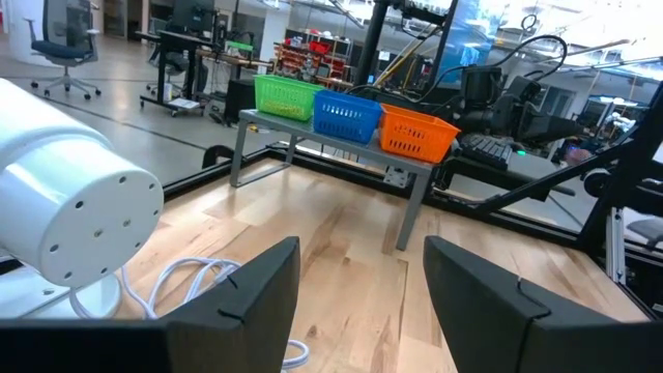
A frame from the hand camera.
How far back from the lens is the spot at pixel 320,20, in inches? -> 163.7 in
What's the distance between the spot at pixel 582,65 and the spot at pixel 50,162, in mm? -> 4098 mm
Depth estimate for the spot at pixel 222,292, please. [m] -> 0.067 m
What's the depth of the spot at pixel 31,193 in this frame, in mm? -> 193 mm
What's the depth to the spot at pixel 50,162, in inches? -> 8.0 in
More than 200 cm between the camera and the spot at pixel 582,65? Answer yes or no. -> yes
